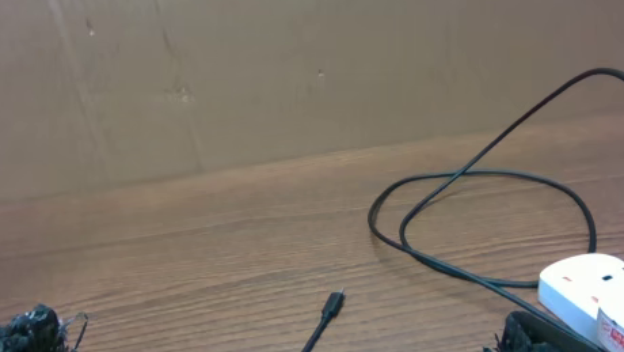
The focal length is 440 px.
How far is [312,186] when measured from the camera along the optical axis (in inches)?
21.68

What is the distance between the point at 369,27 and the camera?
0.570 metres

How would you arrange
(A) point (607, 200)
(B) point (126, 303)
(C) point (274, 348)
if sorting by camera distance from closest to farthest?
(C) point (274, 348), (B) point (126, 303), (A) point (607, 200)

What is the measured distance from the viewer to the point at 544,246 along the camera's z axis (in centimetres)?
38.9

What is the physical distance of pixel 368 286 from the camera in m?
0.377

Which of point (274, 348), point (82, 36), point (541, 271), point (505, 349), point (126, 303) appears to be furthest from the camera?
point (82, 36)

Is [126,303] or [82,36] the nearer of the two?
[126,303]

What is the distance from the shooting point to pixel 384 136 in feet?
2.079

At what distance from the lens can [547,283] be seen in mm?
322

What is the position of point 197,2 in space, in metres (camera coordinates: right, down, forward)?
(-0.148, -0.223, 0.554)

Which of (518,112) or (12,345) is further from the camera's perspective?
(518,112)

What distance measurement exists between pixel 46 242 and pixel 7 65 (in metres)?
0.258

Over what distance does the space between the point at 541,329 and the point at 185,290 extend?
37.1 cm

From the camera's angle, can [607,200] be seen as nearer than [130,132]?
Yes

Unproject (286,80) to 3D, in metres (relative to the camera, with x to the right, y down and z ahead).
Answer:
(-0.035, -0.129, 0.598)

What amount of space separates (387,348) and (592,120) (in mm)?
468

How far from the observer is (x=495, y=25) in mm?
569

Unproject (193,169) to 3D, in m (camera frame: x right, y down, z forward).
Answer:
(-0.179, -0.010, 0.651)

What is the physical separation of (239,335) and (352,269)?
11.5 centimetres

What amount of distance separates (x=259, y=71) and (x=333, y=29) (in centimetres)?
11.1

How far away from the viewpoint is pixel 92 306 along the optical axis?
0.406 metres

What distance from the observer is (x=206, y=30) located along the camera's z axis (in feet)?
1.865

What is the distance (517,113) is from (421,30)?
0.597 ft
